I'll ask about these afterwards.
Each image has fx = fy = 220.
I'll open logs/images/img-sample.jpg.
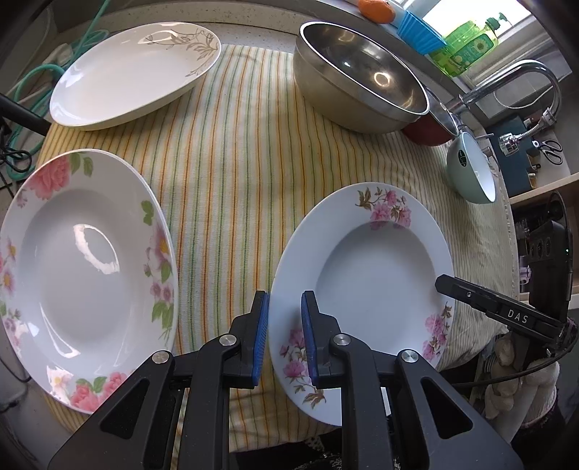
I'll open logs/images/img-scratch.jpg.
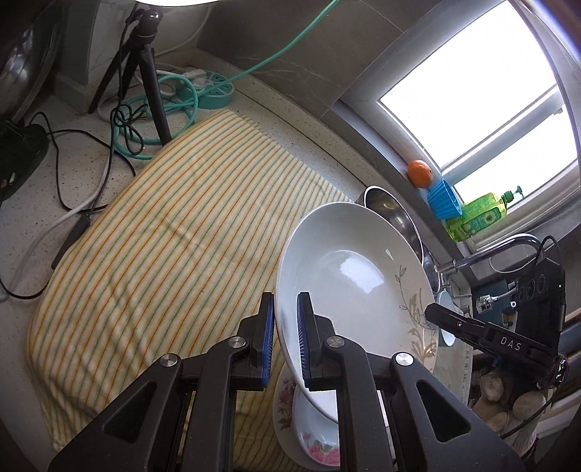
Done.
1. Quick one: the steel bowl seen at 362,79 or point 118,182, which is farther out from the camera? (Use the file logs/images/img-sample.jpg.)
The steel bowl seen at 362,79.
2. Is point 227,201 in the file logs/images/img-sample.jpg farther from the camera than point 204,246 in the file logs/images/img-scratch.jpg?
Nope.
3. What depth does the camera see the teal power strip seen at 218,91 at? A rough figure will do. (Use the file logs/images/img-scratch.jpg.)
Roughly 13 inches.
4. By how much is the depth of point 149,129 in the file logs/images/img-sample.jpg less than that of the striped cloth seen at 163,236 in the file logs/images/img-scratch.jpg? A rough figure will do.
2 inches.
